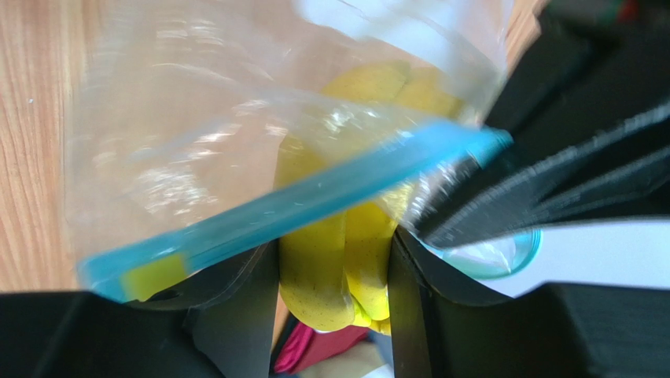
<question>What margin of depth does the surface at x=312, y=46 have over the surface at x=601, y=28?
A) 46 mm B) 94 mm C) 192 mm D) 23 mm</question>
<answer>C</answer>
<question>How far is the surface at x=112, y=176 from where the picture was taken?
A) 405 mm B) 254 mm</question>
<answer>B</answer>
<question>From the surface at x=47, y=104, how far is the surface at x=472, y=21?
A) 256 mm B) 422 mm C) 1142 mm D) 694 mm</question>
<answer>B</answer>
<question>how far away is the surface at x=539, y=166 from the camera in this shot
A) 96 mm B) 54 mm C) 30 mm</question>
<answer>A</answer>
